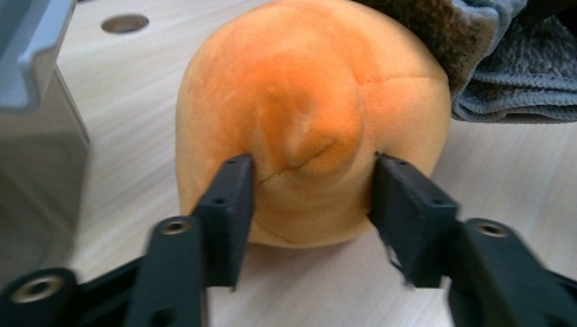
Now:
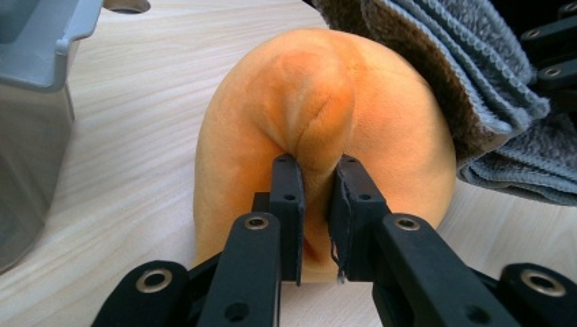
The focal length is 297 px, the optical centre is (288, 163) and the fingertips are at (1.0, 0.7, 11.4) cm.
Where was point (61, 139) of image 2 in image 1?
[81, 161]
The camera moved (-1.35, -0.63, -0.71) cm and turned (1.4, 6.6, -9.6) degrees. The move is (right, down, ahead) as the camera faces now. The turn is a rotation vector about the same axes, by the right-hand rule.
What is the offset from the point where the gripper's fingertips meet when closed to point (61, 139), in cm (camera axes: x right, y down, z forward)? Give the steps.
Same point in image 1: (81, 161)
Lens distortion: small
Corrected for the turn = (81, 161) rotated by (-1.4, -6.6, 9.6) degrees = (29, 128)
Parallax in x = 29 − 61 = -32 px
Pixels from centre = 29 − 288 = -259 px
Depth = (focal length × move right − pixels from centre × move ahead) / parallax = (297 × (-1.35) − (-259) × (-0.71)) / (-32) = (-400.95 − 183.89) / (-32) = -584.84 / (-32) = 18.3 cm
Right of the camera ≈ -14.2 cm
Down from the camera ≈ -1.5 cm
Offset = (right, down, depth) − fingertips = (-14.2, -1.5, 18.3) − (1.0, 0.7, 11.4) = (-15.2, -2.2, 6.9) cm
Would closing now pinch that exact spot? no
